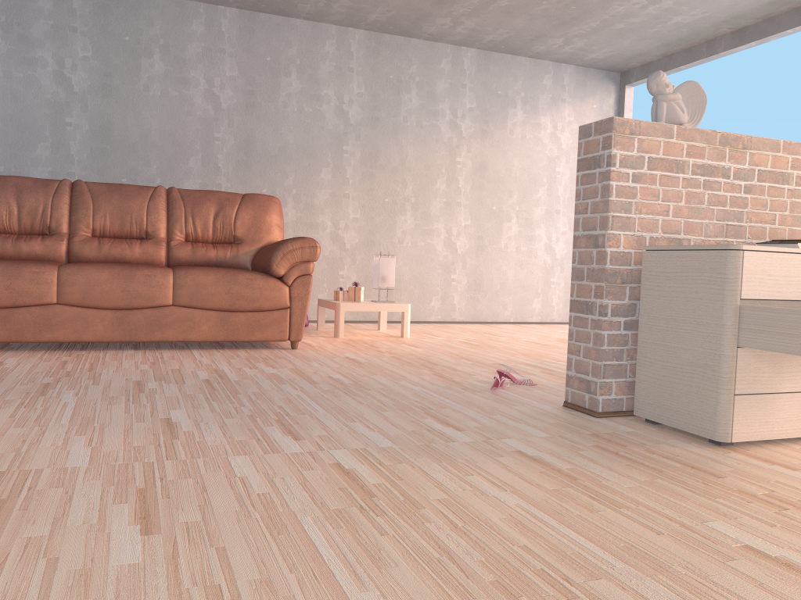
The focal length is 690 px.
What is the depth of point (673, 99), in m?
2.542
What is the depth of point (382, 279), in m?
4.996
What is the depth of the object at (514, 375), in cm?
312.7
